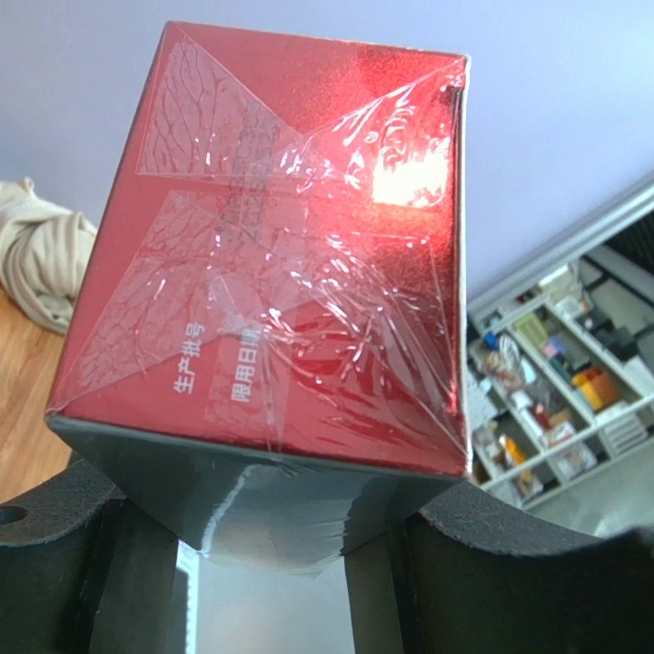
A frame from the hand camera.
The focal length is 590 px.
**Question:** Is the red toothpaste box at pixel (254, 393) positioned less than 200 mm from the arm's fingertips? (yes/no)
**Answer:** Yes.

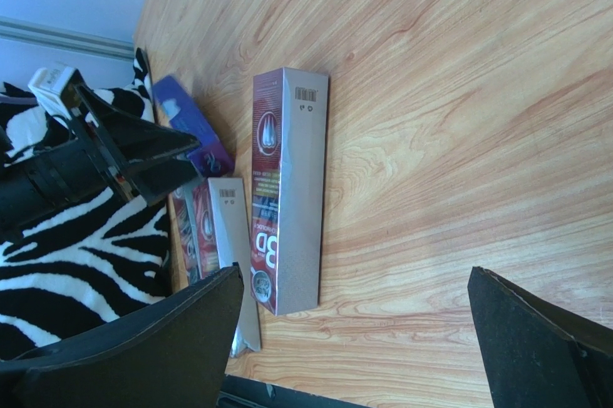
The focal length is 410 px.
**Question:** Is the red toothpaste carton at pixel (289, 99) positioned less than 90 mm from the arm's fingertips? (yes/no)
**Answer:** No.

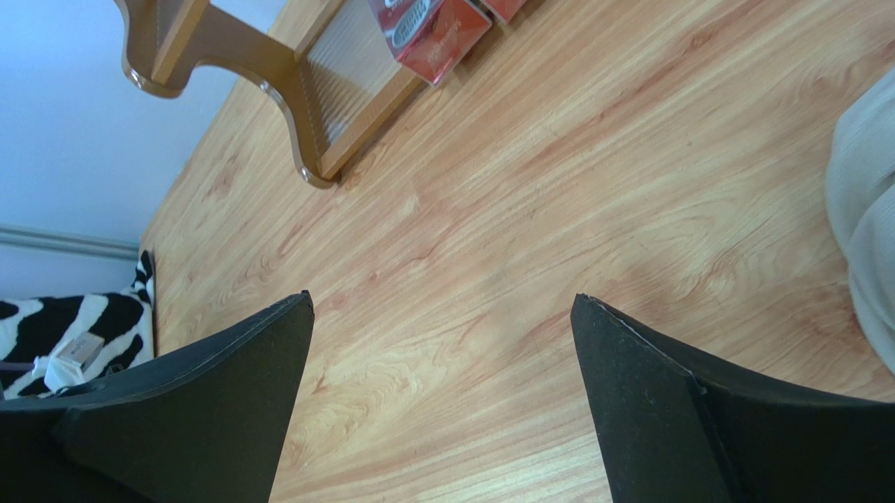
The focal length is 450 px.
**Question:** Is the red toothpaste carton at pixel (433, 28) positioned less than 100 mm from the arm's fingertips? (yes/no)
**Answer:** No.

